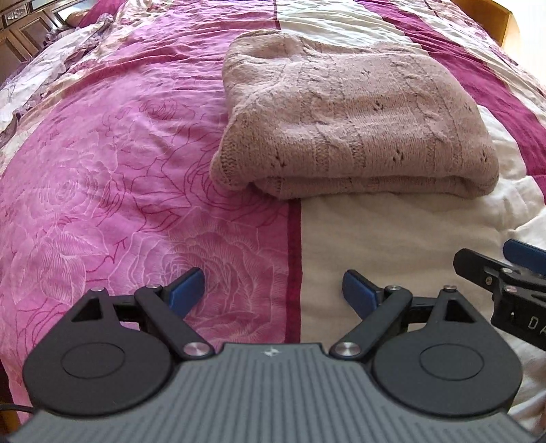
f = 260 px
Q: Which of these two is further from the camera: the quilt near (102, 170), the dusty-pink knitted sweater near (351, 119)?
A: quilt
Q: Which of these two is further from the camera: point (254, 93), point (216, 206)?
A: point (216, 206)
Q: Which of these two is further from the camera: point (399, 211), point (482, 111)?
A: point (482, 111)
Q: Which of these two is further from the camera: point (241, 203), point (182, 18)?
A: point (182, 18)
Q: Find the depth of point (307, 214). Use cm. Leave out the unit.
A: 17.4
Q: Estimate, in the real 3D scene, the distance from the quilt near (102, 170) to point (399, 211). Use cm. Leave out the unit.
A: 25.3
